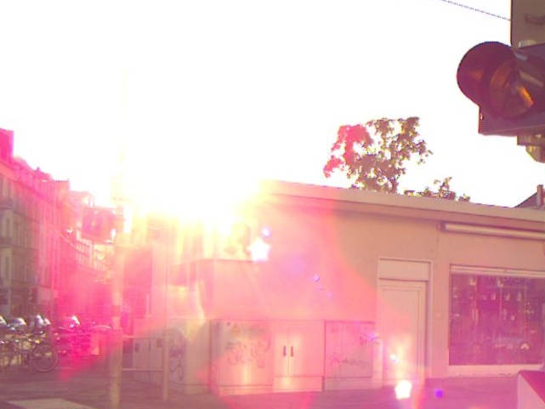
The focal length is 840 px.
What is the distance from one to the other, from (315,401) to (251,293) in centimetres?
331

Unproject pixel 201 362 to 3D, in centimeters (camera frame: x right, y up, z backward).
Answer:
(-133, -288, -1584)

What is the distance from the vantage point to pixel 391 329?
1808cm

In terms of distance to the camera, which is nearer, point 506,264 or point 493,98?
point 493,98

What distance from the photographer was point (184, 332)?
1580 cm

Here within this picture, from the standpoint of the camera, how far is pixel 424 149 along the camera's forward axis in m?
36.4

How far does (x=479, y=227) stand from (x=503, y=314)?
2.72m

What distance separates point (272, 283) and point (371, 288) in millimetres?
2419

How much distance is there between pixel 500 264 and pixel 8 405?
11.9m

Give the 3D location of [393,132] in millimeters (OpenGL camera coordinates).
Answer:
(5319, 2982, -36664)

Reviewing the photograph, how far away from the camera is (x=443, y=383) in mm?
17976

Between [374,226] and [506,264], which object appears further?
[506,264]

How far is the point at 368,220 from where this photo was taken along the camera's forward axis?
1788cm

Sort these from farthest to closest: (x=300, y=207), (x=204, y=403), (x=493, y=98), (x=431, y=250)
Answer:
1. (x=431, y=250)
2. (x=300, y=207)
3. (x=204, y=403)
4. (x=493, y=98)

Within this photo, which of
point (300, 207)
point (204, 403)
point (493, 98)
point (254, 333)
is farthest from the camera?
point (300, 207)

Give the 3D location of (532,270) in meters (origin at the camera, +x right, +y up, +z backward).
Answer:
(6.34, -1.52, -19.88)

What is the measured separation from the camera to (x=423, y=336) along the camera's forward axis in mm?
18262

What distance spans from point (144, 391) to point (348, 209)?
5.65 meters

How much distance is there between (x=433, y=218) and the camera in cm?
1861

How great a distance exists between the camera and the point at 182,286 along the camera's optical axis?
17.4 meters

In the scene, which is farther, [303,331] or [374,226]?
[374,226]

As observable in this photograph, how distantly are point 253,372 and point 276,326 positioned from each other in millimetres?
985

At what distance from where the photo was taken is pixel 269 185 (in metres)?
16.4
